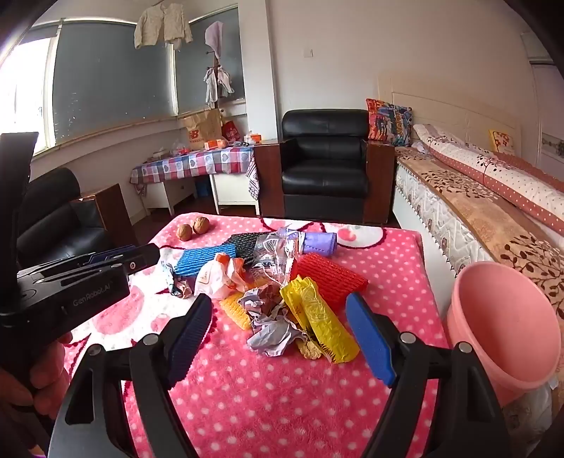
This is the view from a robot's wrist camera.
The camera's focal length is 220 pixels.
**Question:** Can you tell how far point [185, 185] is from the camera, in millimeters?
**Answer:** 2000 mm

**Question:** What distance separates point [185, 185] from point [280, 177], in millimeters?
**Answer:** 1137 mm

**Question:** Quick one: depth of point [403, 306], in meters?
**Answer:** 0.229 m

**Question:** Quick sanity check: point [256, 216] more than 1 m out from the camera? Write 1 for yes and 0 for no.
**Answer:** 1

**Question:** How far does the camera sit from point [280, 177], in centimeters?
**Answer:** 139.2 cm

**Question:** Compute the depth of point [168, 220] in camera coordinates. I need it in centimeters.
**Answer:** 177.4 cm

